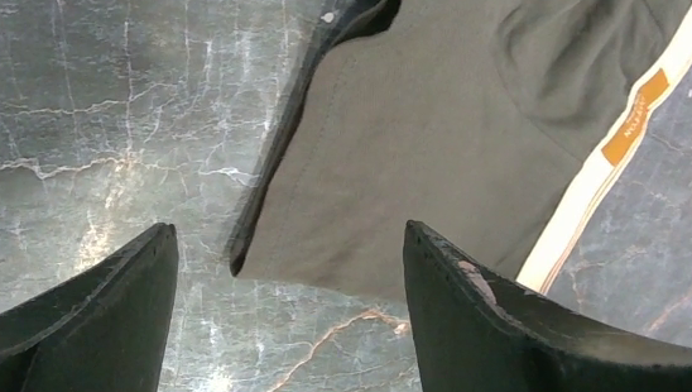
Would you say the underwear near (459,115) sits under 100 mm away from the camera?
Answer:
no
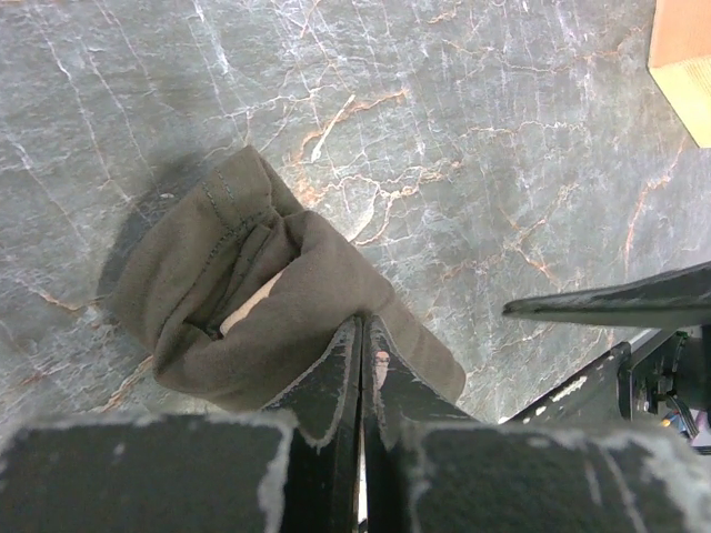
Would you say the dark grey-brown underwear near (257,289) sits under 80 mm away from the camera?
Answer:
no
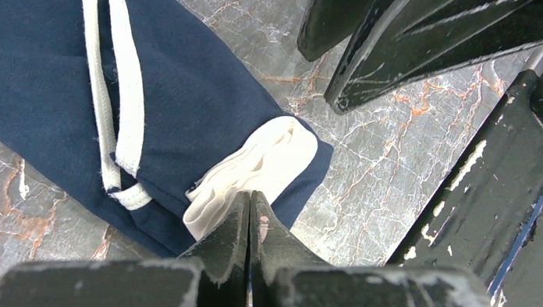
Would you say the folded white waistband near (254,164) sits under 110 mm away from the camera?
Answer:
no
